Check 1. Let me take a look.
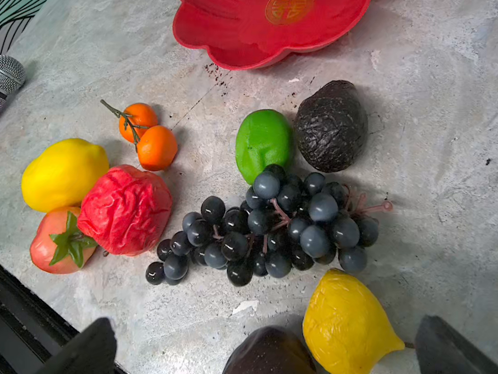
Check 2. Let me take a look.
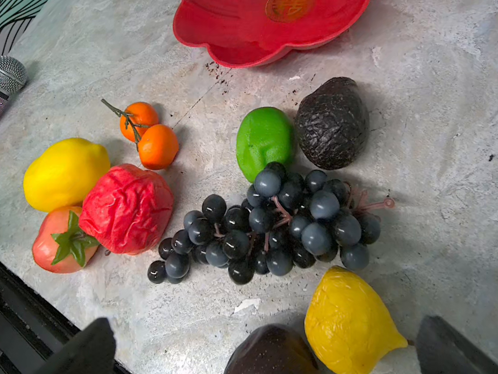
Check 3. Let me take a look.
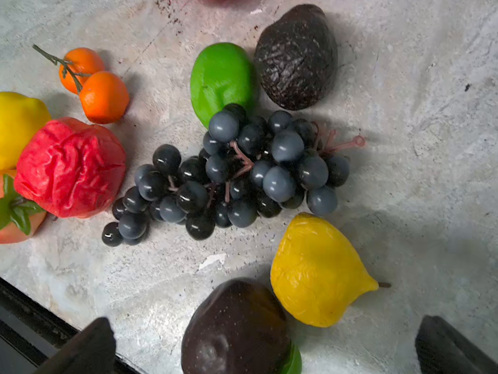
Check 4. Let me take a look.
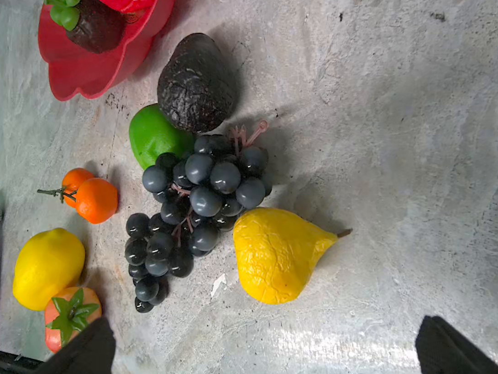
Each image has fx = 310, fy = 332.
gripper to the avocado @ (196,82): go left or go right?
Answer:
Looks like left.
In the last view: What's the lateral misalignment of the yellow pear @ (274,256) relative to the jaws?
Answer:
0.7cm to the right, more or less.
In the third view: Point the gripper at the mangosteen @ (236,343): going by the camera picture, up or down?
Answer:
The answer is down.
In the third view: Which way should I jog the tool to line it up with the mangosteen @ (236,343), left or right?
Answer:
Left, judging by the image.
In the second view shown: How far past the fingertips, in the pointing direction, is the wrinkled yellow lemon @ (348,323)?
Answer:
Something like 5.0cm.
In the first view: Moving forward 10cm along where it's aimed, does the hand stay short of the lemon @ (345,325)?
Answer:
No
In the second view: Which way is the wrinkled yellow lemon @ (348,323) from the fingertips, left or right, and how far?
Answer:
Something like 4.7cm to the right.
